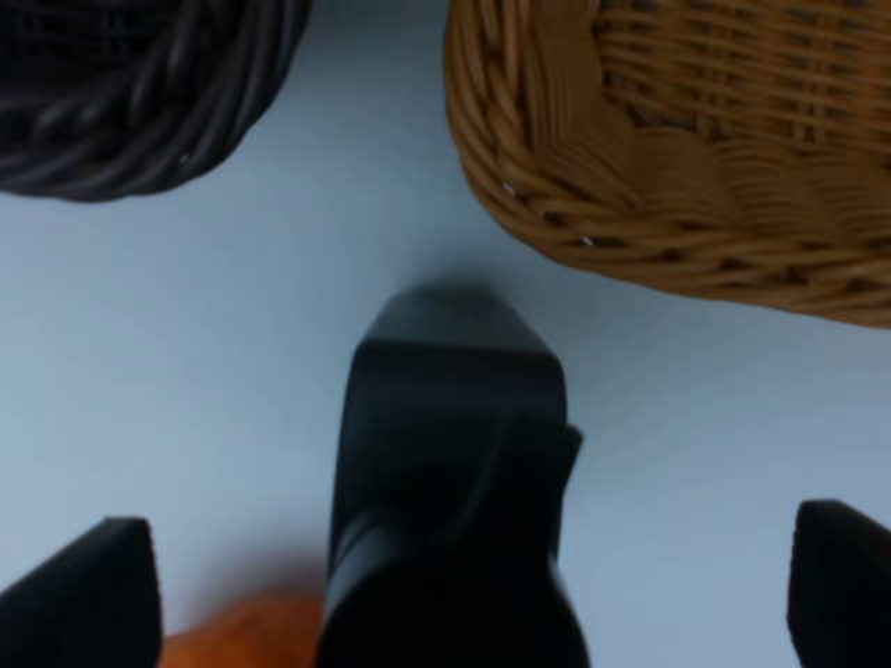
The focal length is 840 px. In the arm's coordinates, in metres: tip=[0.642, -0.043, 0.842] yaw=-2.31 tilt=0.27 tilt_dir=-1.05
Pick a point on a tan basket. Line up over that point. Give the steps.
Tan basket: pixel (685, 146)
Where the gripper would land: (476, 555)
Offset right in the image ≈ 0.063 m
Offset up in the image ≈ 0.066 m
Image right, in the arm's axes = (cos(yaw), sin(yaw)) = (cos(-2.31), sin(-2.31)) = (-0.674, -0.739)
Image up, in the arm's axes = (-sin(yaw), cos(yaw)) = (0.739, -0.674)
Move = offset right × image right + offset up × image up = 0.063 × (-0.674, -0.739) + 0.066 × (0.739, -0.674) = (0.006, -0.091) m
New position = tip + move = (0.642, -0.043) + (0.006, -0.091) = (0.648, -0.134) m
Length of the move = √(0.006² + (-0.091)²) = 0.091 m
Lined up before moving (within 0.02 m)? 0.091 ≥ 0.02, so no
